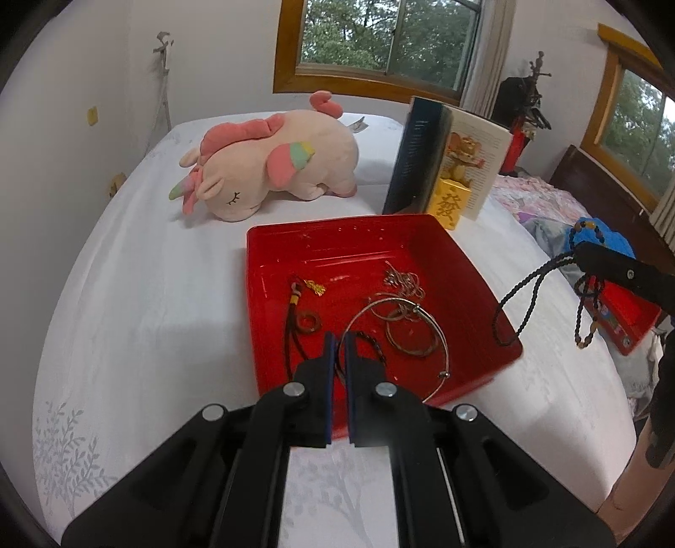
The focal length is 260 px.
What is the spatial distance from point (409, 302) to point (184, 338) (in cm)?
27.3

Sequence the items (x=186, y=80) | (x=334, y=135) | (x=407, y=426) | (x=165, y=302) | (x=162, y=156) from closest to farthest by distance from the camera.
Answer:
(x=407, y=426), (x=165, y=302), (x=334, y=135), (x=162, y=156), (x=186, y=80)

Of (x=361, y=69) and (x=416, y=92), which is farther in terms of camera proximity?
(x=416, y=92)

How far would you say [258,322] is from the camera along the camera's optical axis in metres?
0.25

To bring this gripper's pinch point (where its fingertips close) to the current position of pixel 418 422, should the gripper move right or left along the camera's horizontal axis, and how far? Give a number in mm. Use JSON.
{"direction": "right", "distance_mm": 23}

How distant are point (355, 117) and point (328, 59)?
0.94 m

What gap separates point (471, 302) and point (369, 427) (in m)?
0.27

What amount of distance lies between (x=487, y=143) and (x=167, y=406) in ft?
1.96

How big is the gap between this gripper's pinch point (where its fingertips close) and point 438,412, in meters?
0.07

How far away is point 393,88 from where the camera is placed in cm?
150.6

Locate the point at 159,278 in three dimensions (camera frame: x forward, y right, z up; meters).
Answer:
(0.299, -0.249, -0.002)

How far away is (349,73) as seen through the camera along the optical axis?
55.84 inches

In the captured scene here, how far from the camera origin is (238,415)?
0.07 m

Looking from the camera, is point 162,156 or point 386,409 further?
point 162,156

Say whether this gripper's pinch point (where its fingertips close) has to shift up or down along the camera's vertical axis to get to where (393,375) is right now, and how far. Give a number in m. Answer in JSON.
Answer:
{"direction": "down", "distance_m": 0.067}

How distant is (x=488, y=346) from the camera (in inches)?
10.16

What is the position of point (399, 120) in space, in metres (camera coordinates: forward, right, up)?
(1.704, 0.470, 1.217)

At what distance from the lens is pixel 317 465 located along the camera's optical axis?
0.18m

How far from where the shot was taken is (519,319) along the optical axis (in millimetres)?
317

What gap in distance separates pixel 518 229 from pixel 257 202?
1.827 ft

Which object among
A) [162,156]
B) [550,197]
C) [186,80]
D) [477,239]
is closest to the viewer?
[477,239]

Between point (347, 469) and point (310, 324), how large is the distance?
161 millimetres

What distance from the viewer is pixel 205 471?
0.144ft

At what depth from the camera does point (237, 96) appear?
1284 mm

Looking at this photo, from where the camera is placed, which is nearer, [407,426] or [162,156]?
[407,426]

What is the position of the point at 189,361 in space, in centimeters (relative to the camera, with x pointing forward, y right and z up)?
(23.4, -15.9, -9.0)

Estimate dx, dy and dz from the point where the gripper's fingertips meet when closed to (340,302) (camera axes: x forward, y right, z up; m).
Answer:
(0.179, 0.002, 0.006)
